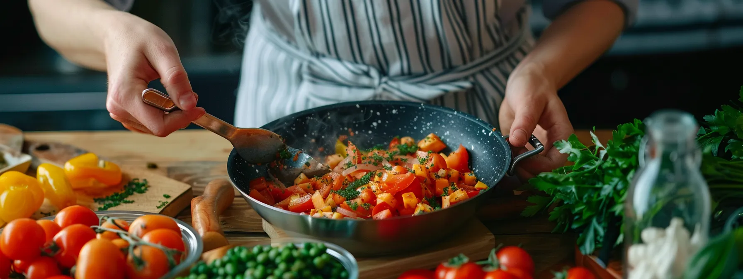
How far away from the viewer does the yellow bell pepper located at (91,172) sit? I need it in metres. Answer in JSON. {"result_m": 0.955}
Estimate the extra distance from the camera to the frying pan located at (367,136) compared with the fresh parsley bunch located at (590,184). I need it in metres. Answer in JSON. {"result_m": 0.225}
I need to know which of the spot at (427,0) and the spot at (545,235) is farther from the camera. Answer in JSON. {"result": "spot at (427,0)"}
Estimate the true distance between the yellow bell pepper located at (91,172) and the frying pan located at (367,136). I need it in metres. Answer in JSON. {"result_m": 0.323}
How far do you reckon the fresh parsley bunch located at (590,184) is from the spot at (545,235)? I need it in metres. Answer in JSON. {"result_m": 0.095}
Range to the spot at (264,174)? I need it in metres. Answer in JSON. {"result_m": 0.926}
